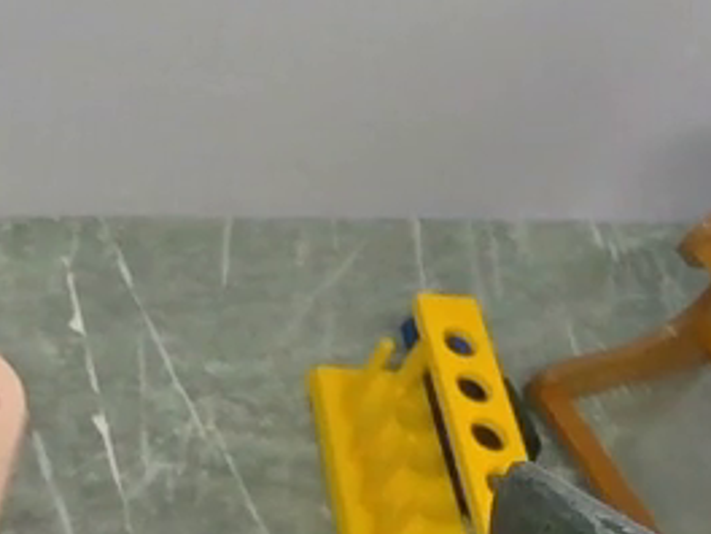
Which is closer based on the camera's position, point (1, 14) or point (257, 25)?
point (1, 14)

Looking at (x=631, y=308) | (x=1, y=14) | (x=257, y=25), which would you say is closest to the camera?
(x=1, y=14)

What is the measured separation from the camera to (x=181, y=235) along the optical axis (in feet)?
2.58

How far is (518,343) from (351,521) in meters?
0.23

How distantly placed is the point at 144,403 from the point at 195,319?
81 millimetres

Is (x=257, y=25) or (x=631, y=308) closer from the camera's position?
(x=257, y=25)

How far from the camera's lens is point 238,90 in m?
0.73

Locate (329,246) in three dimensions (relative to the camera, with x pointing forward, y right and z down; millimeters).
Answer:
(831, -21, -13)

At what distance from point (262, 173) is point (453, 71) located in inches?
5.60

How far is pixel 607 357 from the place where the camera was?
2.632 feet

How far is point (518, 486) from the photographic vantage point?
0.455 feet

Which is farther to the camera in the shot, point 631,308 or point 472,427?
point 631,308

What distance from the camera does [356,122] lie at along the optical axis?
0.79 m

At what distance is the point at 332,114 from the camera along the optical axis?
0.78 meters

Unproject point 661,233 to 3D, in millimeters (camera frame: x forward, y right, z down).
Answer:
(985, 242, -25)

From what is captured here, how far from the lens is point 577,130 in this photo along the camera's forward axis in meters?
0.88

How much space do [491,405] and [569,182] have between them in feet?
1.03

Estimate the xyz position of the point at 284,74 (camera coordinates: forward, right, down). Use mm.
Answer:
(735, -47, -119)

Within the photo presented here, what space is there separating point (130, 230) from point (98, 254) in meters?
0.04

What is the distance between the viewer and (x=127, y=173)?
0.75 m

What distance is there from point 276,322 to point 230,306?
0.03 meters

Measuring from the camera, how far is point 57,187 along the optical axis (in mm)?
743

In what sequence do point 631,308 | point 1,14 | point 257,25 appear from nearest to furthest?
1. point 1,14
2. point 257,25
3. point 631,308
